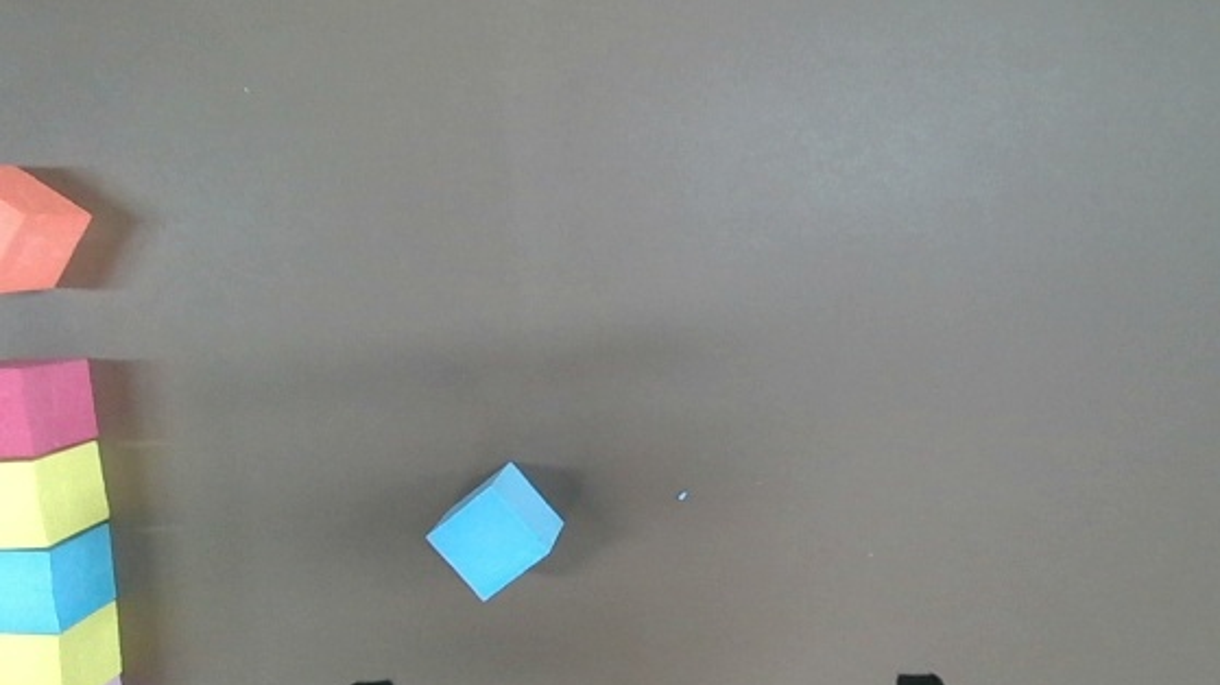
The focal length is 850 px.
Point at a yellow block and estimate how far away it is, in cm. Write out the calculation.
Location: (55, 491)
Opposite edges: (41, 458), (58, 541)
Size in pixels = √((58 - 41)² + (541 - 458)²) = 85 px
Actual size ≈ 6.0 cm
Distance from the camera = focal length × actual size / size in pixels = 850 × 6.0 / 85 = 60.0 cm
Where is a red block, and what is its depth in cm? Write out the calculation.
Location: (40, 223)
Opposite edges: (45, 186), (45, 289)
Size in pixels = 289 - 186 = 103 px
Actual size ≈ 7.1 cm
Distance from the camera = focal length × actual size / size in pixels = 850 × 7.1 / 103 = 58.6 cm
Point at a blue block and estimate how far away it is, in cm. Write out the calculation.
Location: (496, 533)
Opposite edges: (457, 568), (540, 497)
Size in pixels = √((540 - 457)² + (568 - 497)²) = 109 px
Actual size ≈ 7.3 cm
Distance from the camera = focal length × actual size / size in pixels = 850 × 7.3 / 109 = 56.9 cm
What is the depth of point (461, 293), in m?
0.594
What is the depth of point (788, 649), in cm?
63.9
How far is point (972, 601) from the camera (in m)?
0.631
